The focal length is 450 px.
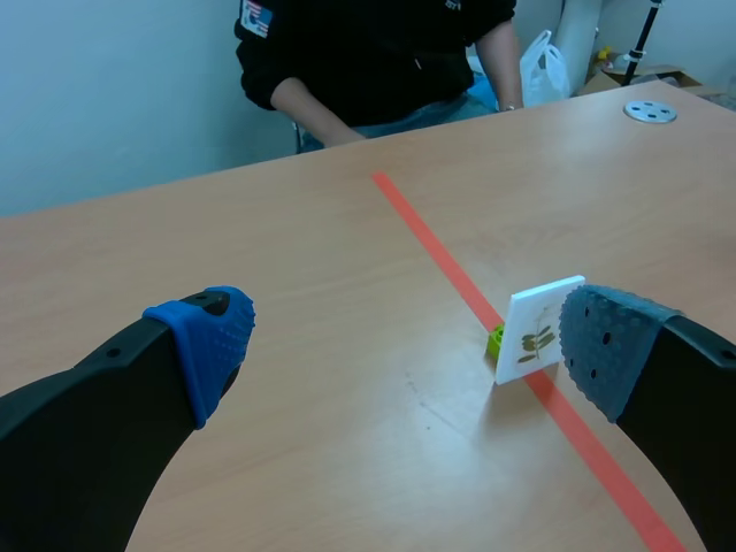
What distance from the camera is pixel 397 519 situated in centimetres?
29.8

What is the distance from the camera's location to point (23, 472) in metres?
0.060

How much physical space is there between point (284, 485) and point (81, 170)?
85.6 cm

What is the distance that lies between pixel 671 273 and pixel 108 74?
0.955m

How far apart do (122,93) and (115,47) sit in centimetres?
8.1

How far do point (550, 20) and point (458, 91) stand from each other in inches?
64.78

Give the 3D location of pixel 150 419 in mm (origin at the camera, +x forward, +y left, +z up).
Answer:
(85, 42, -25)

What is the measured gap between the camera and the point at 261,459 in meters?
0.329

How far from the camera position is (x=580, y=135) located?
669mm

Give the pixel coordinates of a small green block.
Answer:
(497,340)

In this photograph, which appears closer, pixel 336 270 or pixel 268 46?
pixel 336 270

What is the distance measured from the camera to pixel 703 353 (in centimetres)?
7.7

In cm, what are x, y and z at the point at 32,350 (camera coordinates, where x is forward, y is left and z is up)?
(40.4, 30.6, -5.9)

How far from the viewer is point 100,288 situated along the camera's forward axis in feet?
1.505

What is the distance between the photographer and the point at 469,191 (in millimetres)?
567

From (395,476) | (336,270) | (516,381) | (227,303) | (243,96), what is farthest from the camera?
(243,96)

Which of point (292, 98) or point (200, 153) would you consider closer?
point (292, 98)

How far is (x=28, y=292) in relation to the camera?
0.457m
